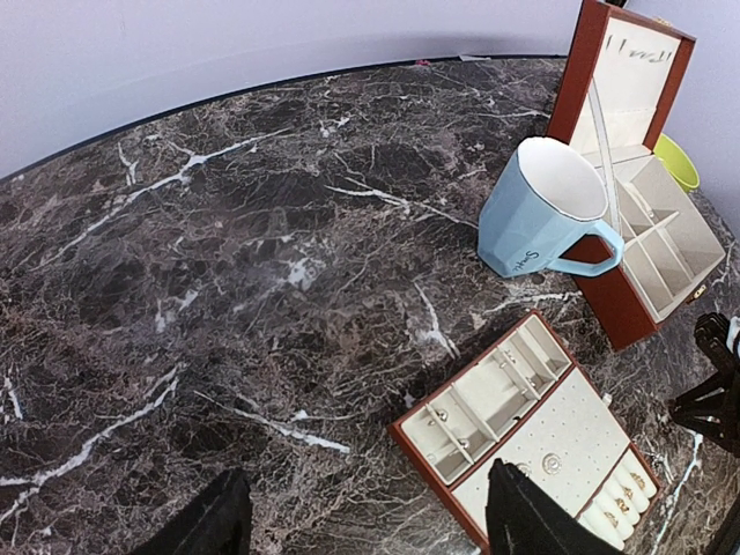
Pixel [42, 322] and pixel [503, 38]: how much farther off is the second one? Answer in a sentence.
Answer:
The depth gap between pixel [42, 322] and the farther pixel [503, 38] is 30.7 cm.
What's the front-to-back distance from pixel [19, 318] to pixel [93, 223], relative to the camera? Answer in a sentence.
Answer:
Depth-wise, pixel [93, 223] exceeds pixel [19, 318] by 5.3 cm.
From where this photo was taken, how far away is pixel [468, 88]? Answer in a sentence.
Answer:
From the viewpoint of this photo, pixel [468, 88] is 48.7 cm away.
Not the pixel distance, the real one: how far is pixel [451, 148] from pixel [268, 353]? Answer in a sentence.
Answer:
The estimated distance from pixel [268, 353] to pixel [451, 148] is 29.4 cm.
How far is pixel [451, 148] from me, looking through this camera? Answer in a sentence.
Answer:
Along the camera's viewing axis, pixel [451, 148] is 41.7 cm out.
